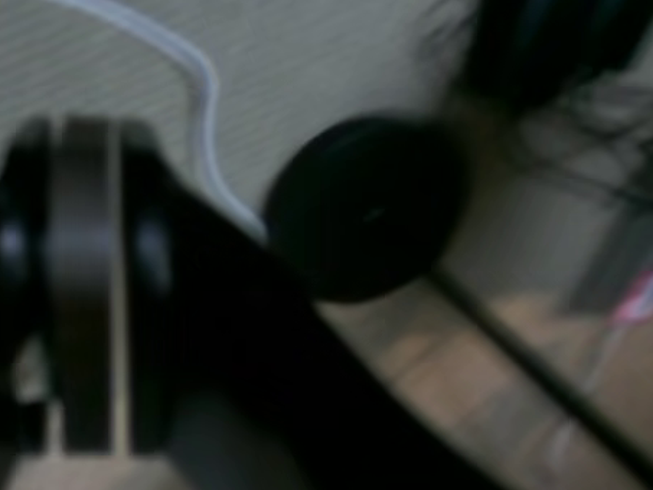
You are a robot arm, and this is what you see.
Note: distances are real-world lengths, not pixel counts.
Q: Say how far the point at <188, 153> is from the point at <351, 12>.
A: 172 mm
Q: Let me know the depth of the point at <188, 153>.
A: 651 mm
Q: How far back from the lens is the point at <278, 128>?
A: 692 mm
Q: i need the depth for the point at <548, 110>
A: 815 mm
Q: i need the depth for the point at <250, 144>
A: 687 mm
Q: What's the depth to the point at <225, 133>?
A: 670 mm
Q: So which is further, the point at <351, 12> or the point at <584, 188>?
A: the point at <584, 188>
